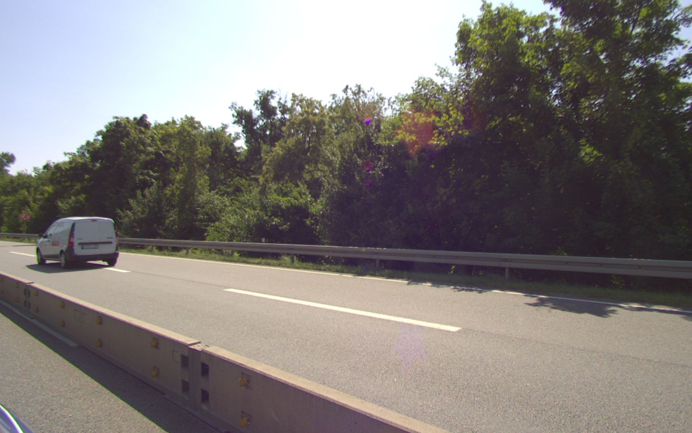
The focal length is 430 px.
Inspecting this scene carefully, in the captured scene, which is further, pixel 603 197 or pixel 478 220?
pixel 478 220

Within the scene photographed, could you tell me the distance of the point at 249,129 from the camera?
39407mm

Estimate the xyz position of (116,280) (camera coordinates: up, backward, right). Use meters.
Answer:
(-1.74, -12.37, -6.41)

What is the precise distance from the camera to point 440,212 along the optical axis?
516 inches

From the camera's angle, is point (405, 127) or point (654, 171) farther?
point (405, 127)

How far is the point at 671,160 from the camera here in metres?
9.44

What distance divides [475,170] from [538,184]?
2031mm

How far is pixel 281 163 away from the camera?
936 inches

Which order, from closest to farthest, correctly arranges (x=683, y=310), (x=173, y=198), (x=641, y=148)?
(x=683, y=310), (x=641, y=148), (x=173, y=198)

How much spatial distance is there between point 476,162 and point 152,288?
9.56 m

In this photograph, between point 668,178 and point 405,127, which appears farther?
point 405,127

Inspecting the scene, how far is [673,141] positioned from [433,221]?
6560 mm

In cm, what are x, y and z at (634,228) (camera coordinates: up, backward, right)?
(-28, -1002, 687)

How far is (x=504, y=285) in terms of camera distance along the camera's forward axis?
31.6 feet

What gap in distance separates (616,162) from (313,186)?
16118 millimetres

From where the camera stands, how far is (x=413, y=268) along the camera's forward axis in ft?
45.0

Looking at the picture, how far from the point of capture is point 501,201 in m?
13.8

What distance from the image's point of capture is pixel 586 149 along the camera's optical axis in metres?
9.67

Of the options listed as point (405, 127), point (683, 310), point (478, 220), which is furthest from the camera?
point (405, 127)

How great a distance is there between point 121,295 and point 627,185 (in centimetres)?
1142

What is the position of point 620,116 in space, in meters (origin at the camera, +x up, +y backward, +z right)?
(2.39, -10.43, 6.79)

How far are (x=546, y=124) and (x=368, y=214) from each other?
6.29m

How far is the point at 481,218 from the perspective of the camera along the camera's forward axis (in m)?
12.6
